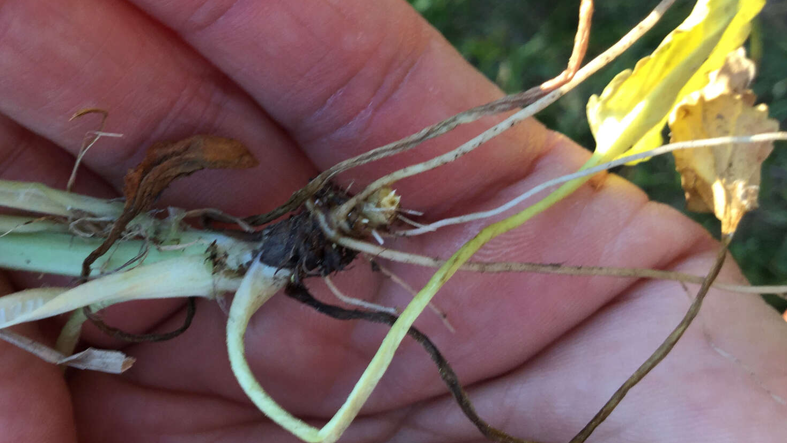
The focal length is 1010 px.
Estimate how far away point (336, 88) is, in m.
0.120
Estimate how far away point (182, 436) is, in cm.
13.2
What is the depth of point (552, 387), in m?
0.125
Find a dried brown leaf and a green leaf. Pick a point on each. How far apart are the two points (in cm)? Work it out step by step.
Dried brown leaf: at (729, 161), depth ≈ 11.3 cm
Green leaf: at (678, 64), depth ≈ 11.3 cm
Gap in the image plane ≈ 1.2 cm
Depth gap = 11.3 - 11.3 = 0.0 cm
Total distance = √(gap in the image plane² + depth gap²) = √(1.2² + 0.0²) = 1.2 cm
